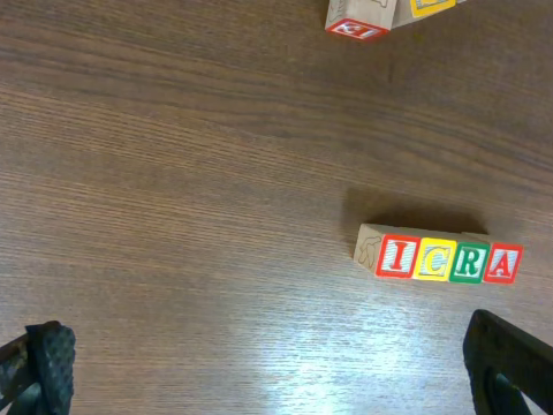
The distance separating the block at pixel (357, 17) from the fingertips is 19.1 cm.
